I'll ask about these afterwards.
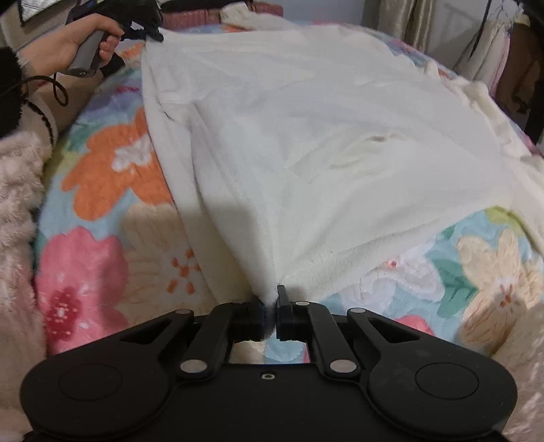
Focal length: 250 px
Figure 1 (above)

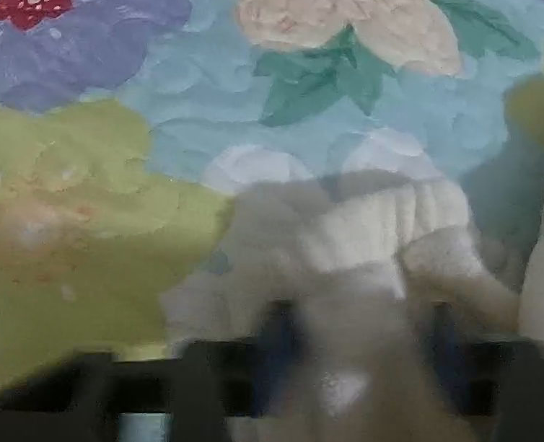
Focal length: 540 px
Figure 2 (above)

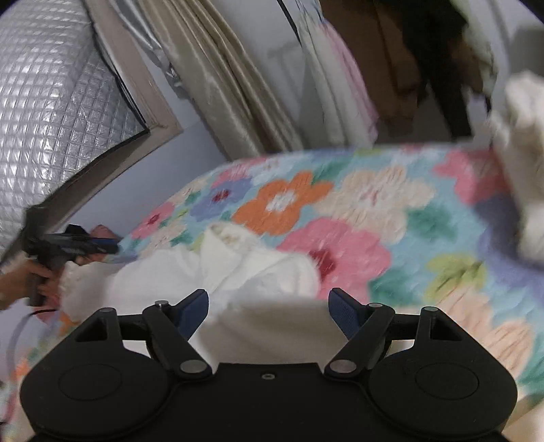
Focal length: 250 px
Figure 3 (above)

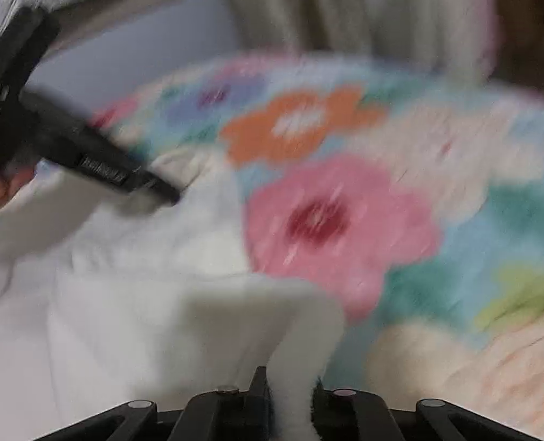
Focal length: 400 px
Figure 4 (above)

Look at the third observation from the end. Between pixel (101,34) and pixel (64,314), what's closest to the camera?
pixel (64,314)
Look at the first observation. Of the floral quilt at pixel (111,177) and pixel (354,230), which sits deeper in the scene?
the floral quilt at pixel (111,177)
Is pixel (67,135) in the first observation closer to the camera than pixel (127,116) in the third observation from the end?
no
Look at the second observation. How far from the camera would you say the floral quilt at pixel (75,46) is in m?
0.230 metres
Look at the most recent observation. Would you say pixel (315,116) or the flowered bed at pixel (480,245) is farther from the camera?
pixel (315,116)
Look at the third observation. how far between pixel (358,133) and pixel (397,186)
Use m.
0.381 metres
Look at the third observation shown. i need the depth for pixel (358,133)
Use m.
0.630 metres
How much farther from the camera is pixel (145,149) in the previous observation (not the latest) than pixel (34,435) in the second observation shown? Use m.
0.984 metres
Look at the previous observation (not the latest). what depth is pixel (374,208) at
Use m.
0.309 metres
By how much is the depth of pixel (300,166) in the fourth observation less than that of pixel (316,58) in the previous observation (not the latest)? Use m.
0.213 metres
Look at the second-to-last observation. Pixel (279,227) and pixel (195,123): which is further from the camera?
pixel (195,123)
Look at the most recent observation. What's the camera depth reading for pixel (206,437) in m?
0.070 metres
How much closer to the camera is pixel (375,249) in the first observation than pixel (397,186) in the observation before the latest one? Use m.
0.163 metres
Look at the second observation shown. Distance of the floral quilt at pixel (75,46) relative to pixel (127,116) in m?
0.054 metres
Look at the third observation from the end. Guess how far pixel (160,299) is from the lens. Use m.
0.174 metres
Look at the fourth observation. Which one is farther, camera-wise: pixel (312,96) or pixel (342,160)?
pixel (312,96)
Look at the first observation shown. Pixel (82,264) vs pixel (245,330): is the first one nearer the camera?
no
